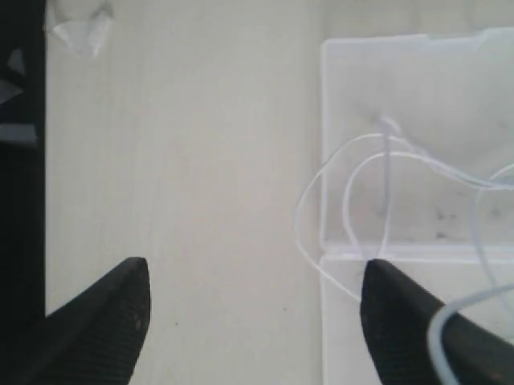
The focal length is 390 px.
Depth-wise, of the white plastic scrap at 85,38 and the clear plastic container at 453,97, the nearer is the clear plastic container.
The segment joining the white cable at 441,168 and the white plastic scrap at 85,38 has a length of 7.7 inches.
